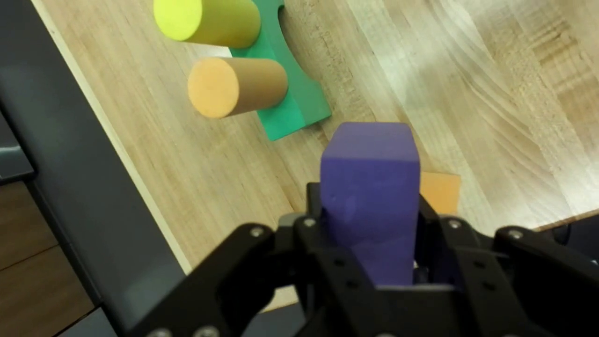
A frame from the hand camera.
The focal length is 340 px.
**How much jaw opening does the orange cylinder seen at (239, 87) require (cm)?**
3.5 cm

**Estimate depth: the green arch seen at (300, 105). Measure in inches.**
11.1 in

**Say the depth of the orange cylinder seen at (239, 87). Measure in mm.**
207 mm

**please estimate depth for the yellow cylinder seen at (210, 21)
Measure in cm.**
21.5 cm

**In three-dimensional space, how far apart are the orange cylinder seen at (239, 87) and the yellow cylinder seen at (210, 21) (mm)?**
48 mm

